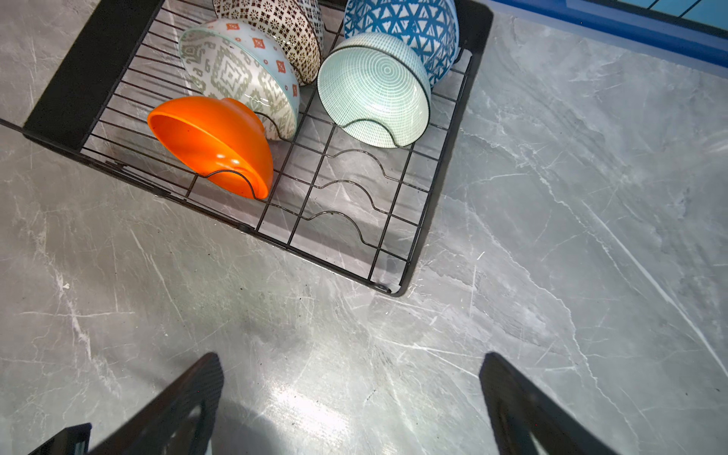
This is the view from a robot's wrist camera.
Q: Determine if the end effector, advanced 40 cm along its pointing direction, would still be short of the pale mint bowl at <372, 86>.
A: No
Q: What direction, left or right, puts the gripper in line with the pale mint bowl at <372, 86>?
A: Right
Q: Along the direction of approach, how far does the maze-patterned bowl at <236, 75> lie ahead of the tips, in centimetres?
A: 26.3 cm
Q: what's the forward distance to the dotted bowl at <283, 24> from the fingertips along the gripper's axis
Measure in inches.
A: 8.7 in
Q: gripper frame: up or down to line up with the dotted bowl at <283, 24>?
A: Up
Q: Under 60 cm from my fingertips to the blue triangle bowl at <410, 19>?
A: Yes
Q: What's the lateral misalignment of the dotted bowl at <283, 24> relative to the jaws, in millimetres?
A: Left 61 mm
